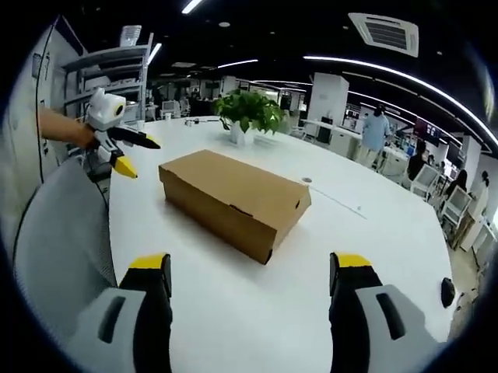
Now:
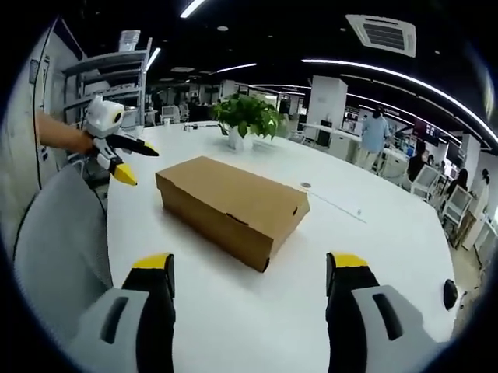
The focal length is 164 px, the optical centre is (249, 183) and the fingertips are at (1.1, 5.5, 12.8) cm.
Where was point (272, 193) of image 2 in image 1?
[275, 187]
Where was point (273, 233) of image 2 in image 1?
[276, 224]
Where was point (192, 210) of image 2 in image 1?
[196, 202]
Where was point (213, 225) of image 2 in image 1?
[217, 217]
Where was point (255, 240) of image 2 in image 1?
[259, 232]
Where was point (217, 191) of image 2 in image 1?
[221, 183]
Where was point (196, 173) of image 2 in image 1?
[199, 166]
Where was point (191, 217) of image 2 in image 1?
[195, 210]
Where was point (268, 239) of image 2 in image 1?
[272, 230]
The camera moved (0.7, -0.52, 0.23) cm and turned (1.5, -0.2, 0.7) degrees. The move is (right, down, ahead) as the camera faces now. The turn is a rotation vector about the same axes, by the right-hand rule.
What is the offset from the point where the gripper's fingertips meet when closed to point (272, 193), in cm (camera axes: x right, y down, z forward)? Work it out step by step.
Match in image 1: (275, 187)
Lens distortion: small
Corrected for the turn = (275, 187) rotated by (-1.5, 0.2, -0.7) degrees = (276, 191)
Disparity in x = 276 − 272 = 4 px, too small to triangulate
Estimated depth ≈ 29.9 cm
Right of the camera = (x − centre x) × depth / focal length = (272 − 249) × 29.9 / 164 = 4.2 cm
Down from the camera = (y − centre y) × depth / focal length = (193 − 183) × 29.9 / 164 = 1.8 cm
Offset = (right, down, depth) − fingertips = (4.2, 1.8, 29.9) − (1.1, 5.5, 12.8) = (3.1, -3.7, 17.1) cm
Would the fingertips close on that exact spot? no
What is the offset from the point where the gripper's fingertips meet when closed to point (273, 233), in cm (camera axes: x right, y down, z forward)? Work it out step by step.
Match in image 1: (276, 224)
Lens distortion: small
Corrected for the turn = (276, 224) rotated by (-1.5, 0.2, -0.7) degrees = (277, 228)
Disparity in y = 228 − 233 = -5 px, too small to triangulate
Estimated depth ≈ 20.6 cm
Right of the camera ≈ 3.1 cm
Down from the camera ≈ 6.5 cm
Offset = (right, down, depth) − fingertips = (3.1, 6.5, 20.6) − (1.1, 5.5, 12.8) = (2.0, 1.0, 7.8) cm
Would the fingertips close on that exact spot? no
